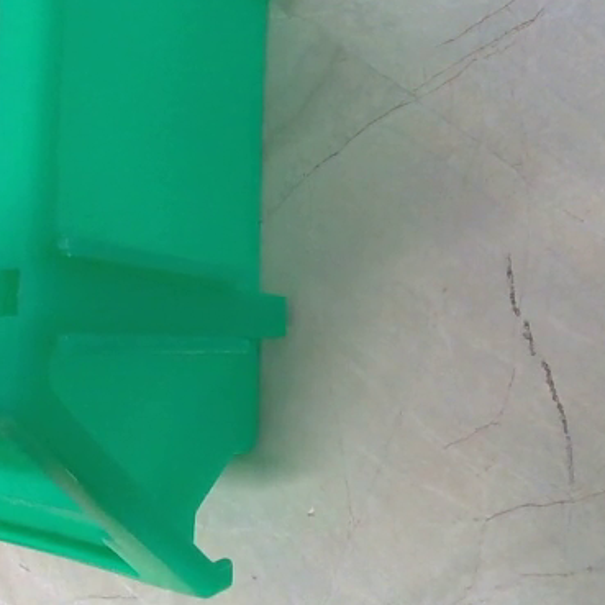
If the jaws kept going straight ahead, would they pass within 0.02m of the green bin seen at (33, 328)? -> No
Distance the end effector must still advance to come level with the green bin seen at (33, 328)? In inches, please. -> 0.3
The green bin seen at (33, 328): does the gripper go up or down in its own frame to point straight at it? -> up
